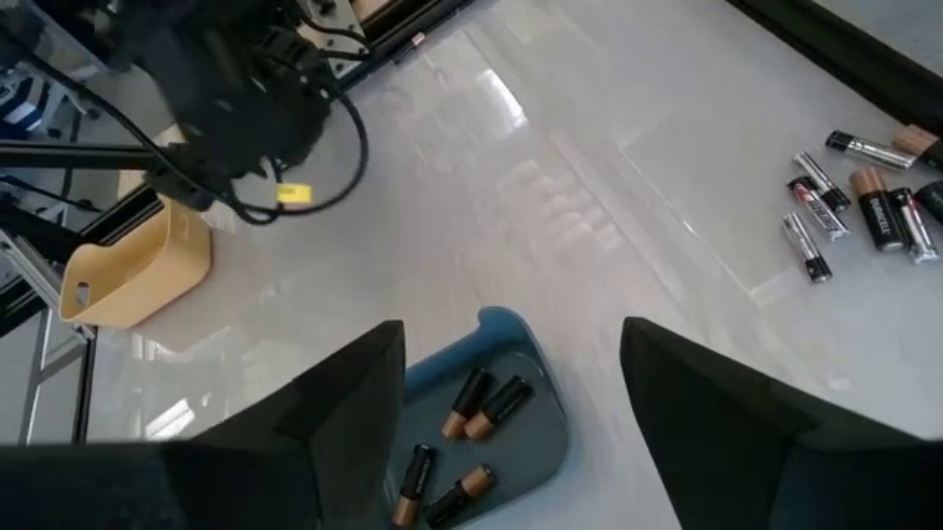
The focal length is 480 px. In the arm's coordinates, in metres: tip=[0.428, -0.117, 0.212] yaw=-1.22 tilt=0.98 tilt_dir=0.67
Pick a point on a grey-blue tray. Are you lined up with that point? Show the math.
Grey-blue tray: pixel (486, 427)
Going straight down, the gripper lands at: (645, 470)
Gap right in the picture: about -0.089 m
Gap up in the picture: about 0.029 m
Picture right, in the arm's axes = (cos(yaw), sin(yaw)) = (cos(-1.22), sin(-1.22)) = (0.344, -0.939)
Picture up, in the arm's axes = (-sin(yaw), cos(yaw)) = (0.939, 0.344)
Move = gap right * picture right + gap up * picture up = -0.089 * (0.344, -0.939) + 0.029 * (0.939, 0.344) = (-0.003, 0.094) m
Target = tip + move = (0.428, -0.117) + (-0.003, 0.094) = (0.425, -0.023) m
Length of the move = sqrt((-0.003)^2 + 0.094^2) = 0.094 m
Lined up (within 0.02 m)? 0.094 >= 0.02, so no
